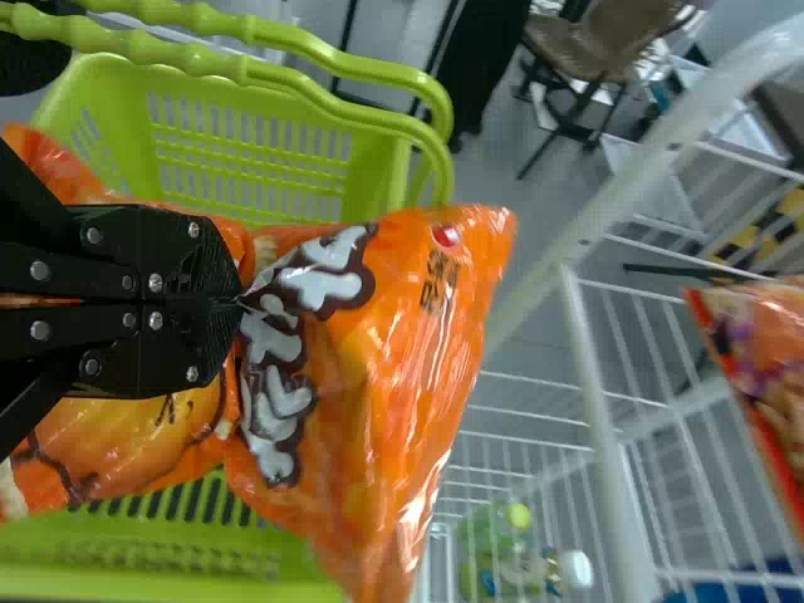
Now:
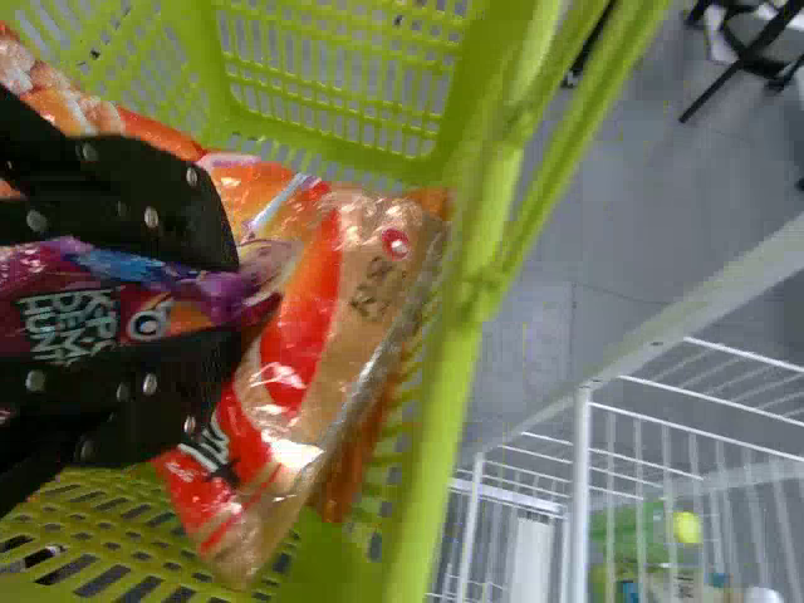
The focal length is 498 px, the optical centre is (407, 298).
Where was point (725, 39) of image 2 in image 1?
[547, 110]
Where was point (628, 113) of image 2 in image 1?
[476, 172]
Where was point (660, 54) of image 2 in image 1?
[498, 122]
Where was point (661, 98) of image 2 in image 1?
[502, 159]
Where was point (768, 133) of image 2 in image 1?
[586, 186]
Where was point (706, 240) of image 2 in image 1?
hidden
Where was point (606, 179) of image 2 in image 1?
hidden
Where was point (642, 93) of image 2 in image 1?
[486, 155]
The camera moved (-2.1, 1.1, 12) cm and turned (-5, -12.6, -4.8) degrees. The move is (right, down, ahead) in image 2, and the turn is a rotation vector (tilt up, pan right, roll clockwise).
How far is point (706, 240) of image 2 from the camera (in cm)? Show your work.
In image 1: hidden, so can't triangulate
Depth by eye ≈ 144.0 cm
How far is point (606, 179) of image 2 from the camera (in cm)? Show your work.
In image 1: hidden, so can't triangulate
Depth by eye ≈ 150.8 cm
